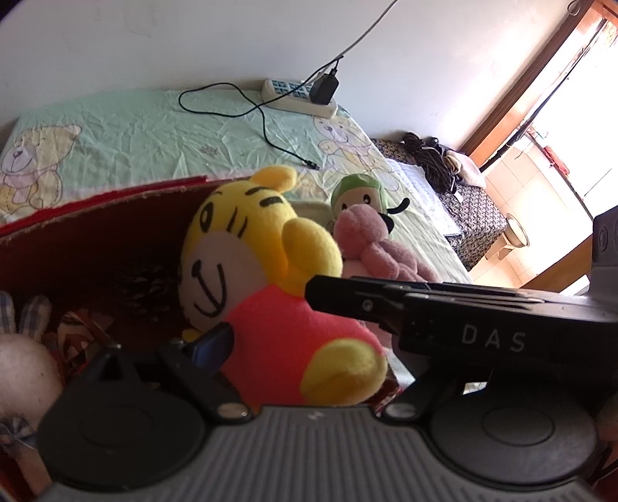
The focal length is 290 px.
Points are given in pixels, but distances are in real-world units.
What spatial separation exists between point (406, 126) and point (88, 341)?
1.083 m

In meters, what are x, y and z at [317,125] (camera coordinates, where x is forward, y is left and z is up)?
(0.570, 0.002, 0.279)

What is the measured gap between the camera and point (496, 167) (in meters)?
2.226

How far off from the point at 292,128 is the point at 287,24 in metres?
0.241

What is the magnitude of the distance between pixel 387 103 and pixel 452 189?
368 millimetres

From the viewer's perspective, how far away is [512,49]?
728 mm

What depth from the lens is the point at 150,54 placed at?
36.5 cm

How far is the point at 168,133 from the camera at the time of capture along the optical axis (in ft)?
1.261

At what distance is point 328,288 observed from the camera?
0.115 meters

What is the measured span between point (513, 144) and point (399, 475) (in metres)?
1.874

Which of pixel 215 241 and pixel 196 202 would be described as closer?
pixel 215 241

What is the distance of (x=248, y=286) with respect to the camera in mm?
153

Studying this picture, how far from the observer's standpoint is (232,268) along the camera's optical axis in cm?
15.8

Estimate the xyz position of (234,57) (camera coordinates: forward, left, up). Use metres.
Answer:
(0.469, 0.173, 0.409)

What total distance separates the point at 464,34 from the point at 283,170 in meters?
0.922

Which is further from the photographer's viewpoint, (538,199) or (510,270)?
(510,270)

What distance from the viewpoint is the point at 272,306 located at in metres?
0.136

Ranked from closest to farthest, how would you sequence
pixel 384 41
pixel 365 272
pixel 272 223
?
1. pixel 272 223
2. pixel 365 272
3. pixel 384 41

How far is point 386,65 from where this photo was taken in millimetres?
661

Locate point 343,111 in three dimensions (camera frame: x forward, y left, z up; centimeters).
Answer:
(65.2, -6.2, 36.2)

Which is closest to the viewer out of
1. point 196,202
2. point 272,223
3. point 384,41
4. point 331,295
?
point 331,295

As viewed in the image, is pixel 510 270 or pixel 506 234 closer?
pixel 506 234

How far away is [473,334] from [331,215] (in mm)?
361
